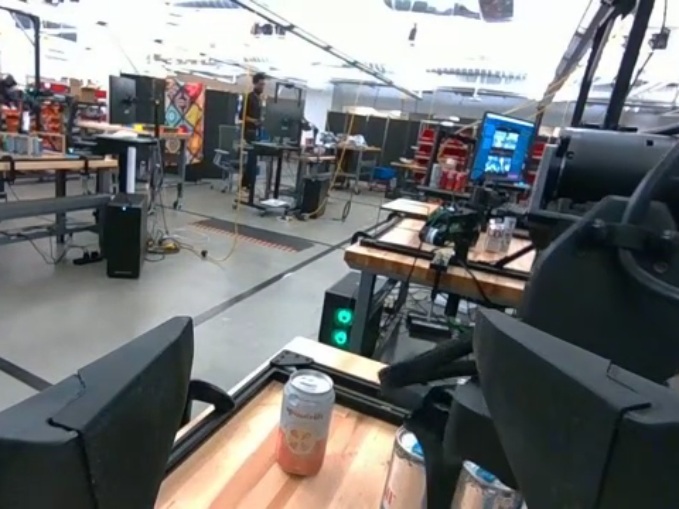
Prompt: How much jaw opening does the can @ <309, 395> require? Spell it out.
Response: six centimetres

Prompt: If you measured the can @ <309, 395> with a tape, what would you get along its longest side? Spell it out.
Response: thirteen centimetres

